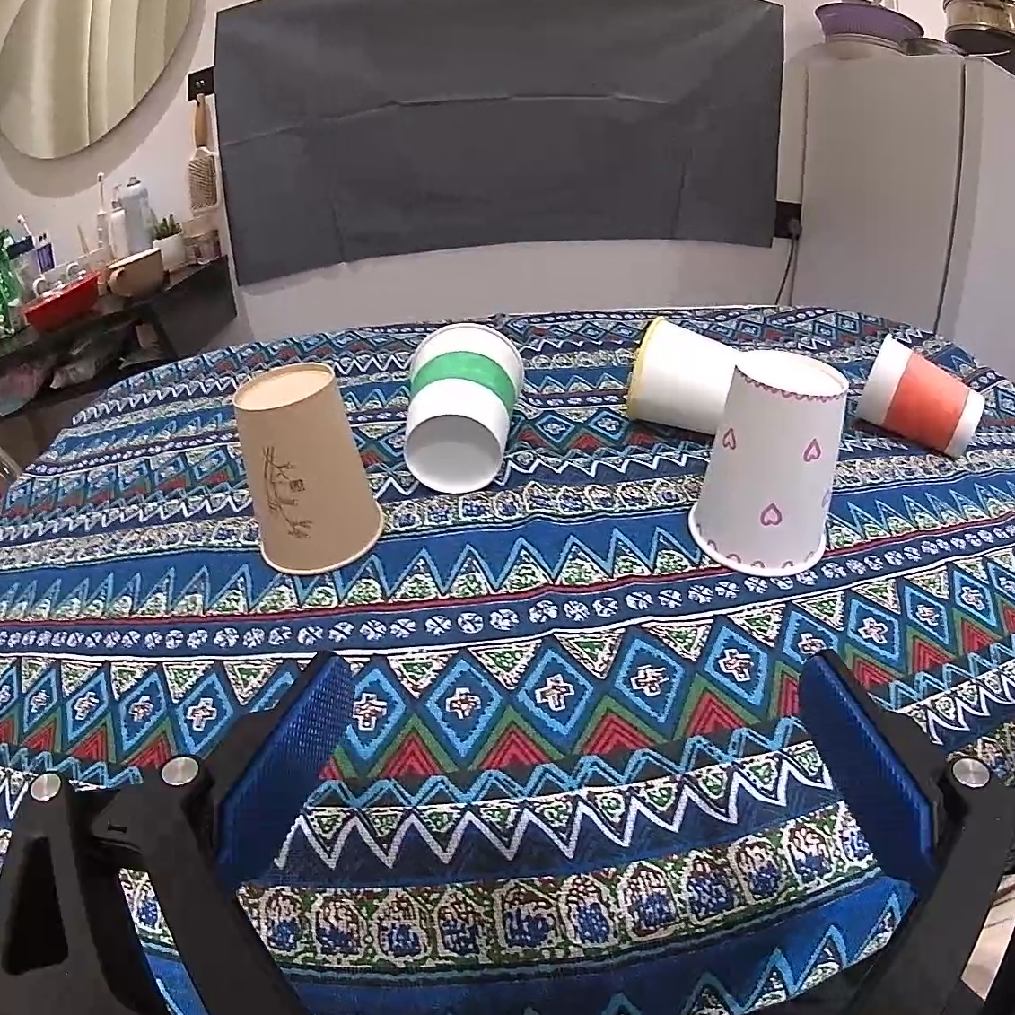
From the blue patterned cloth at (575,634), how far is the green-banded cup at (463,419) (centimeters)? I get 12.3 cm.
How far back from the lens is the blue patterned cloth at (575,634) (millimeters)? I'd estimate 223 mm.
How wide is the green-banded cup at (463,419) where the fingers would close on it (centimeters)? It measures about 5.7 cm.
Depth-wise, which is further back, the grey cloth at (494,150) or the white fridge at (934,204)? The grey cloth is further away.
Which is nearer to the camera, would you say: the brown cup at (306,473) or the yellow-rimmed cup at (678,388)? The brown cup, by the look of it.
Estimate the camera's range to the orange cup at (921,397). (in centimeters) The orange cup at (921,397) sits about 33.4 cm away.
